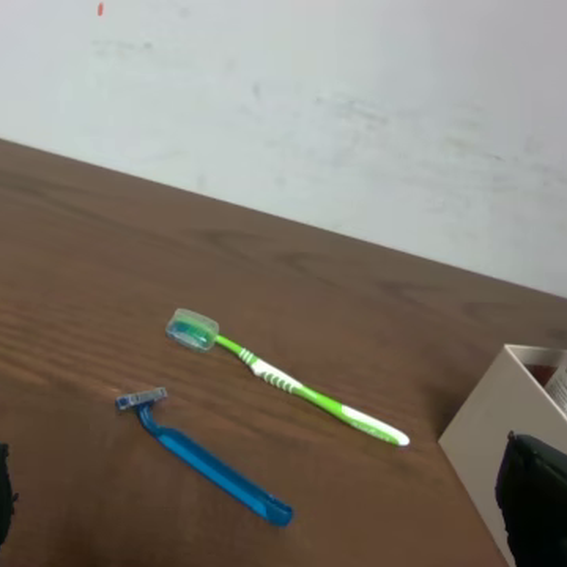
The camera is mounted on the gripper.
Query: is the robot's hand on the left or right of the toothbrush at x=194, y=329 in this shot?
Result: right
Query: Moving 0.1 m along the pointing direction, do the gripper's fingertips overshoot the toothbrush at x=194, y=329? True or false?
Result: False
